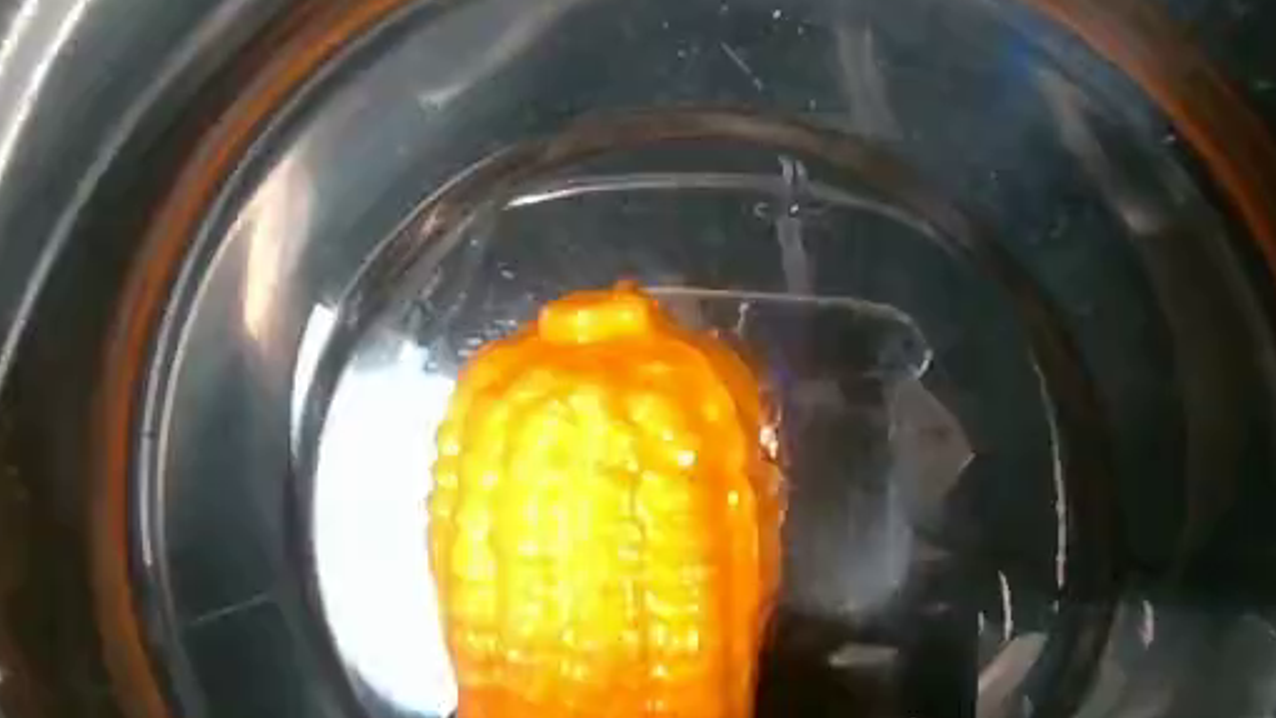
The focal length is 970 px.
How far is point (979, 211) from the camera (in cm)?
16.4
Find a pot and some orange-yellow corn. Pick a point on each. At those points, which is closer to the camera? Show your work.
Pot: at (1179, 228), depth: about 15.8 cm
Orange-yellow corn: at (601, 581), depth: about 10.8 cm
Comparison: 10.8 < 15.8
Closer to the camera: orange-yellow corn
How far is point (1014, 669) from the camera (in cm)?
16.4
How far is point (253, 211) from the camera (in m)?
0.173
